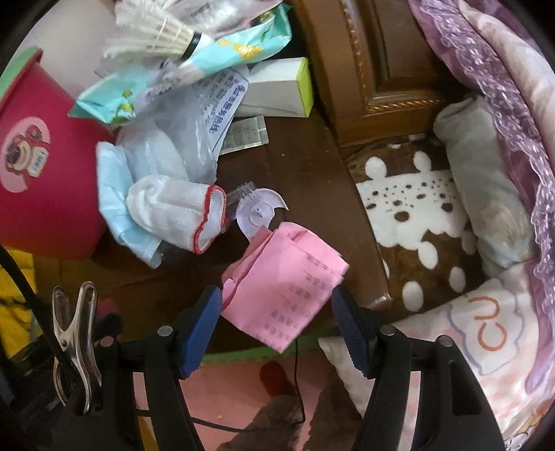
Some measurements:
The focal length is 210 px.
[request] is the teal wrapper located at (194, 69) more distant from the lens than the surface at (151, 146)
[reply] no
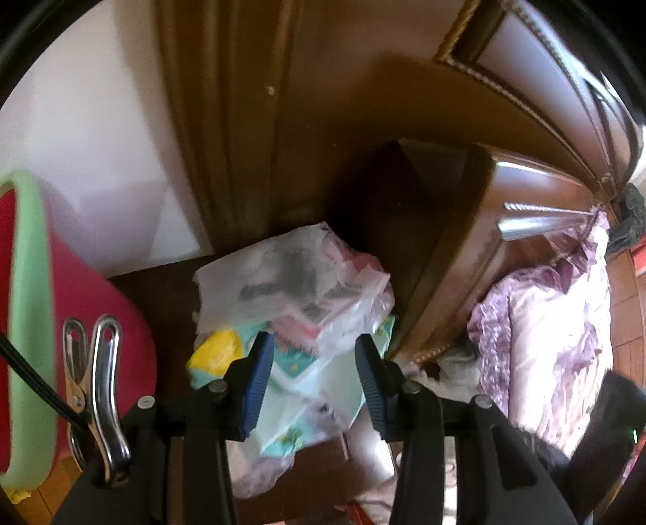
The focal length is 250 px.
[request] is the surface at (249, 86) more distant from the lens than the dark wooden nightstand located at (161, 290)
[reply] no
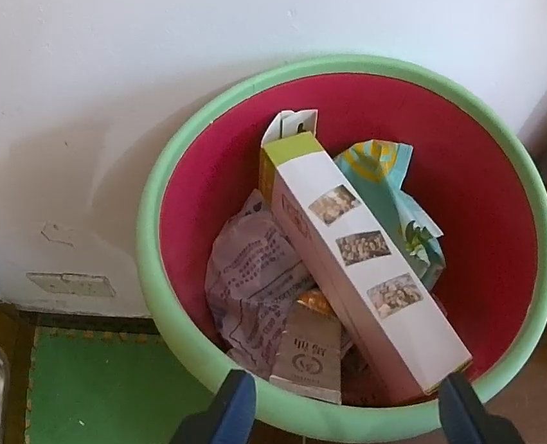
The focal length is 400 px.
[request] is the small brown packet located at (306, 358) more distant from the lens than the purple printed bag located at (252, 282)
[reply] no
